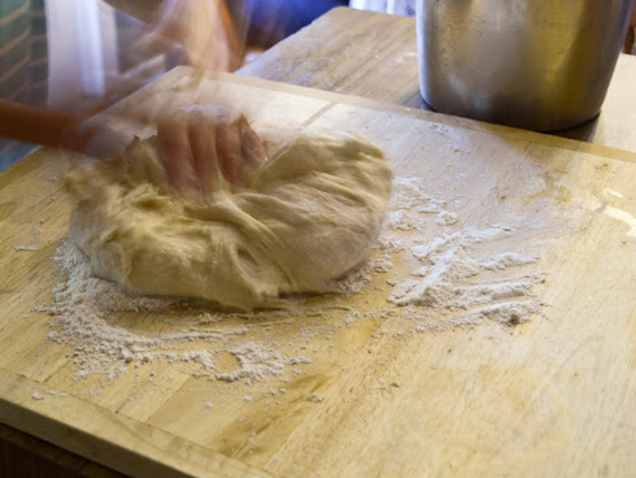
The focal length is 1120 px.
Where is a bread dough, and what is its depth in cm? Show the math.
Location: (235, 227)
Endpoints: (72, 235), (386, 207)
Size in pixels = sqrt((386 - 72)^2 + (235 - 207)^2) = 315 px
True size: about 26.0 cm
Distance from the camera = focal length * true size / size in pixels = 1120 * 26.0 / 315 = 92.4 cm
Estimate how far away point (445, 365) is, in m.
0.833
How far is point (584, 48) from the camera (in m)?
1.109
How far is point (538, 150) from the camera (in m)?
1.091
